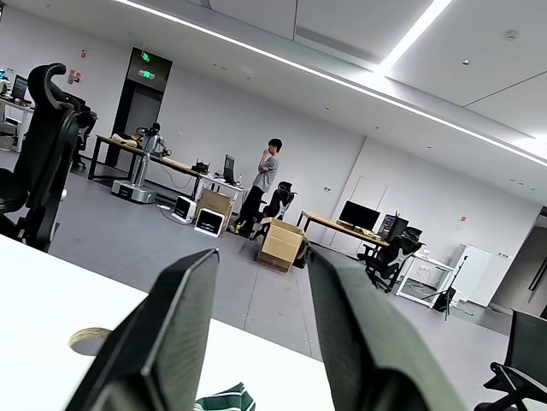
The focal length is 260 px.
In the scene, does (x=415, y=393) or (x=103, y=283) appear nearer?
(x=415, y=393)

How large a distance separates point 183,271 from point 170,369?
25 mm

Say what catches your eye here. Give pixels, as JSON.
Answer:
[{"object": "dark door", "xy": [143, 98]}, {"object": "green sign", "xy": [146, 75]}, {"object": "grey floor", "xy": [129, 247]}]

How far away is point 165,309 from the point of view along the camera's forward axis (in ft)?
0.208

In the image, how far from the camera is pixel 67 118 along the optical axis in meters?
0.876

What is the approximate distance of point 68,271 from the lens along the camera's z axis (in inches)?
16.48

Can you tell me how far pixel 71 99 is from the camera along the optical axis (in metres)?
0.930

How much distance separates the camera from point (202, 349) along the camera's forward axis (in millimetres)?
83

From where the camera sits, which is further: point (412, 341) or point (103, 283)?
point (103, 283)

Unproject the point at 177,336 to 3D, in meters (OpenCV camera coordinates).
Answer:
(-0.023, 0.027, 0.064)

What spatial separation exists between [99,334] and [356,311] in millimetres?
368

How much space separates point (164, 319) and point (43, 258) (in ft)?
1.674

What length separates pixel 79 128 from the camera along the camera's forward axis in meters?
0.918

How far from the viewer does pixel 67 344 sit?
0.972 ft

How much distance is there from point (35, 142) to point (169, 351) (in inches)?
46.89

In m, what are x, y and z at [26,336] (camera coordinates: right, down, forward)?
(-0.271, 0.125, 0.282)

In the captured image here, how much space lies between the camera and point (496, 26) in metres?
1.805
